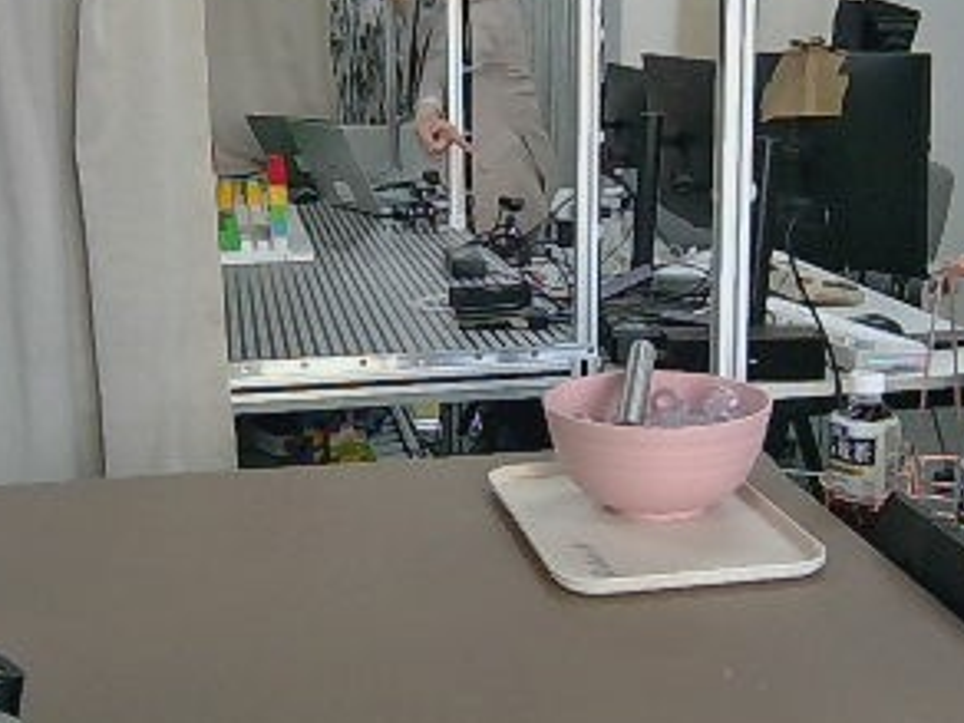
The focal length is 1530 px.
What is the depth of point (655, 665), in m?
1.028
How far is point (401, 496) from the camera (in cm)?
140.1
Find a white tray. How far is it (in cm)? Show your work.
Location: (741, 543)
Edges: (517, 522), (822, 558)
Apparent span = √((822 − 517)² + (558 − 522)²) = 307 px
Real span ≈ 25.4 cm
Distance = focal length × real span ÷ apparent span = 1530 × 25.4 ÷ 307 = 126.6 cm
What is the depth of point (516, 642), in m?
1.068
